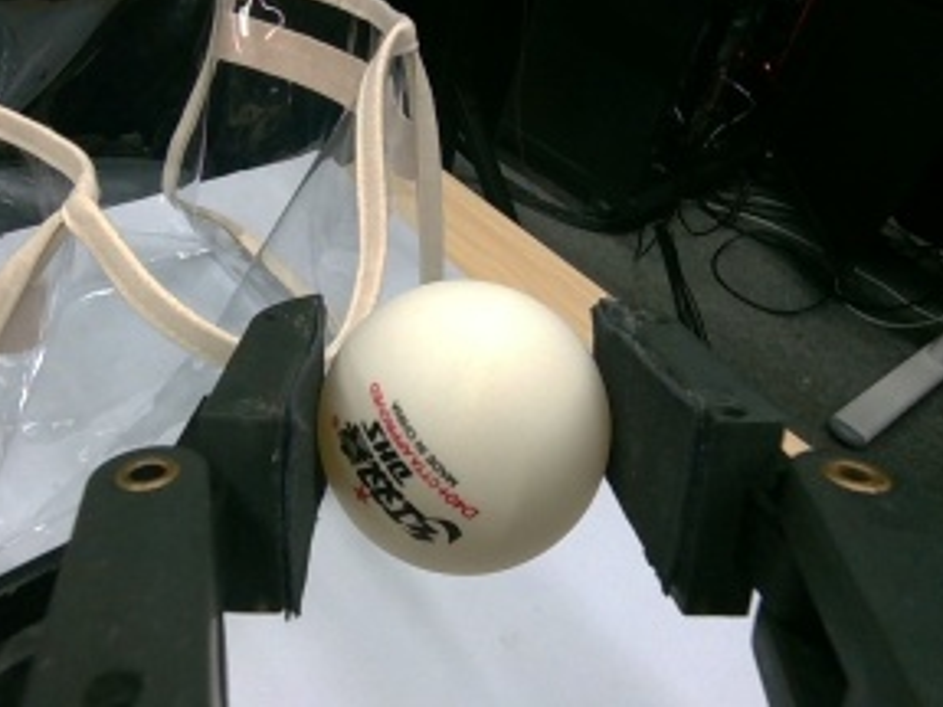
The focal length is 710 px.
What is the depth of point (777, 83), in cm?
169.6
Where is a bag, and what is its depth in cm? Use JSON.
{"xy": [198, 132], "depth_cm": 41.2}
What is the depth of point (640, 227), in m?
1.661
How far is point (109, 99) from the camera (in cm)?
37.2
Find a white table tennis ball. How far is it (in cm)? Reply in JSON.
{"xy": [463, 420], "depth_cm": 8.3}
